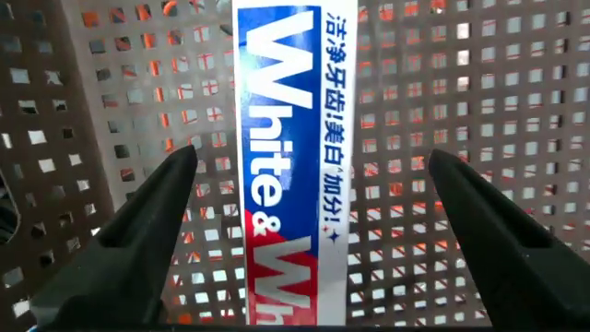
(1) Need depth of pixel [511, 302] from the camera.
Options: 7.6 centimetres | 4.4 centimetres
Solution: 7.6 centimetres
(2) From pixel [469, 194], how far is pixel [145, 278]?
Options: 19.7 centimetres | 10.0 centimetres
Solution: 10.0 centimetres
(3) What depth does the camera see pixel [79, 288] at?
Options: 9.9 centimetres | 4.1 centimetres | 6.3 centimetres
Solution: 6.3 centimetres
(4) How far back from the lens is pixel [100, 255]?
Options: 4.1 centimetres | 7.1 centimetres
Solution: 7.1 centimetres
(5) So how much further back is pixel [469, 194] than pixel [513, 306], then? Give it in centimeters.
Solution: 2.2 centimetres
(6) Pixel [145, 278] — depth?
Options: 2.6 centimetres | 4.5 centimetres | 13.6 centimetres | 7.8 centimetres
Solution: 7.8 centimetres
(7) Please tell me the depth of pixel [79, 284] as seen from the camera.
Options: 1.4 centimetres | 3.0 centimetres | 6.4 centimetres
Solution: 6.4 centimetres
